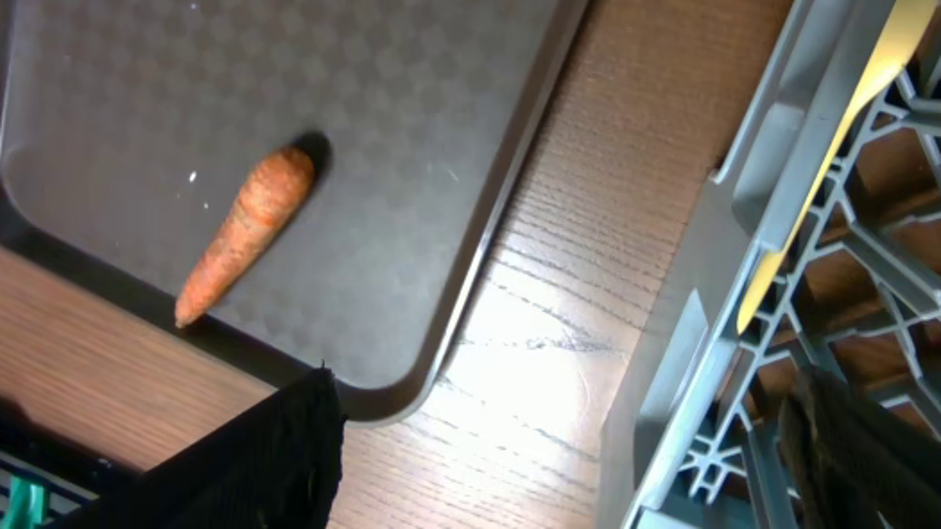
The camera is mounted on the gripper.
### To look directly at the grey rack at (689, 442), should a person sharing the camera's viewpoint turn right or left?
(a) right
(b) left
(a)

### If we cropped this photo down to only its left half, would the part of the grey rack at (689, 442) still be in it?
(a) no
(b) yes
(a)

